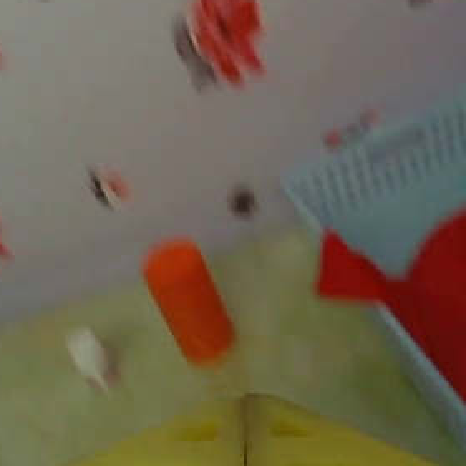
Which vertical direction in the image is the light blue lattice basket near (387,188) from the orange cylinder? Answer up or down.
Up
With an aperture of 100 mm, is the gripper wide enough for the orange cylinder? Reply YES or NO.
YES
Is the orange cylinder positioned on the right or on the left of the light blue lattice basket near (387,188), as seen in the image?
Left
